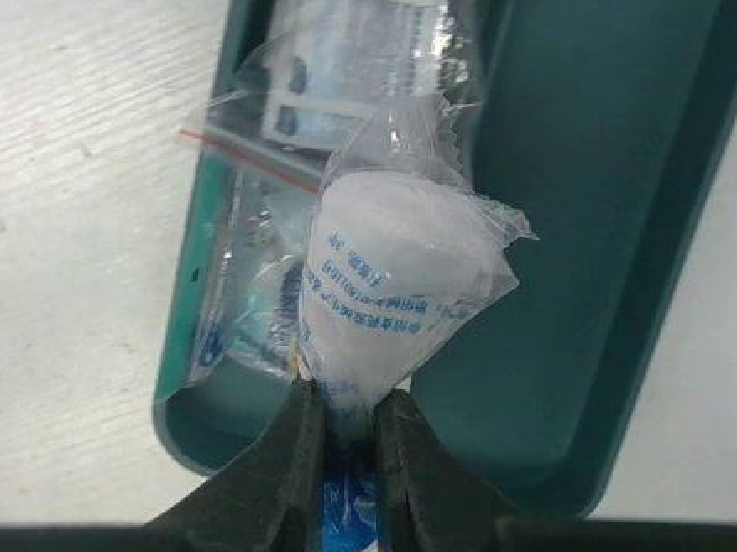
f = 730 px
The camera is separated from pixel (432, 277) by 11.7 centimetres.
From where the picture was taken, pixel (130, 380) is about 25.8 centimetres away.
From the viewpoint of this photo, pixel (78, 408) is 25.8 centimetres away.
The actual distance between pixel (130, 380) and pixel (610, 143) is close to 18.8 centimetres.
